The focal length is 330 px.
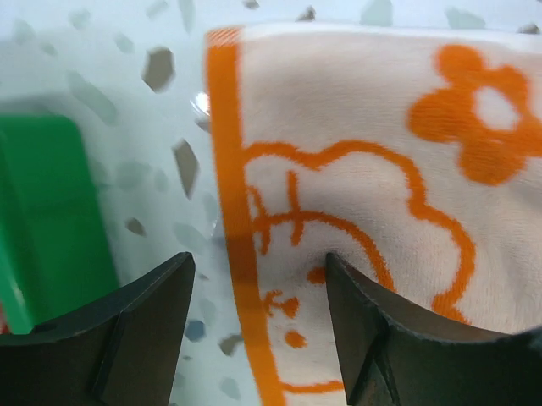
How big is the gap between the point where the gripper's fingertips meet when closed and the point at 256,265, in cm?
1.4

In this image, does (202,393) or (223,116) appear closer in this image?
(223,116)

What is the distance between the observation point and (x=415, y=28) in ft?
0.392

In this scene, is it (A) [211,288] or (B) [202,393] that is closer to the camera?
(A) [211,288]

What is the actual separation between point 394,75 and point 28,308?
0.160 metres

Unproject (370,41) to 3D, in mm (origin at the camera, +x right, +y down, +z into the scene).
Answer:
(35, -62, 123)

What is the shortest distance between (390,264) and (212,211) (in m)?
0.085

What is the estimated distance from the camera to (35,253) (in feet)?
0.408

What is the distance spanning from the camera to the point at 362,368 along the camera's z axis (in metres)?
0.089

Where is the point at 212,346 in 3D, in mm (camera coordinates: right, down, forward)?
(-36, 78, 182)

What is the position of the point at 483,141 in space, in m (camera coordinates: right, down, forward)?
(0.076, -0.024, 0.120)

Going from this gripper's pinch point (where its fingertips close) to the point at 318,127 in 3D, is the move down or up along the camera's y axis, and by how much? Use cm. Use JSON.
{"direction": "up", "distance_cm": 5.7}

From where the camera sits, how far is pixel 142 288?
0.100 meters

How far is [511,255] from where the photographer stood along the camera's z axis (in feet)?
0.426

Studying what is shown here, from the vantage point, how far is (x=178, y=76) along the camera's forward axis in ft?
0.476

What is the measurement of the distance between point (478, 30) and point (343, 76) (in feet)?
0.159

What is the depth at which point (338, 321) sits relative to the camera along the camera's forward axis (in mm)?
121

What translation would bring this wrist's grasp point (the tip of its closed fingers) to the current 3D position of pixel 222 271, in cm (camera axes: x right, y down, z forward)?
(-1.9, 0.9, 1.9)

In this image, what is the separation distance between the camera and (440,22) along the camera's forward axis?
11.7 centimetres

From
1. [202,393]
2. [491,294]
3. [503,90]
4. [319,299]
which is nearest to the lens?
[503,90]

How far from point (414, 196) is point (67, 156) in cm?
15.4

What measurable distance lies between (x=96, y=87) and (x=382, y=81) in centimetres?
13.0

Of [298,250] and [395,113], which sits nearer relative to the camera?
[395,113]

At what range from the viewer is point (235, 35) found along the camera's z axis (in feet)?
0.442

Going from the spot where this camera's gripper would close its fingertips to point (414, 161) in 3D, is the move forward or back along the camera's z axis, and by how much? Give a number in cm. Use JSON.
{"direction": "back", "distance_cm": 1.8}

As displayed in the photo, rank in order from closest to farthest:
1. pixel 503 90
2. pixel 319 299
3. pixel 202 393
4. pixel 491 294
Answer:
pixel 503 90 → pixel 491 294 → pixel 319 299 → pixel 202 393

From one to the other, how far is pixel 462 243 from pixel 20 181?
0.565ft
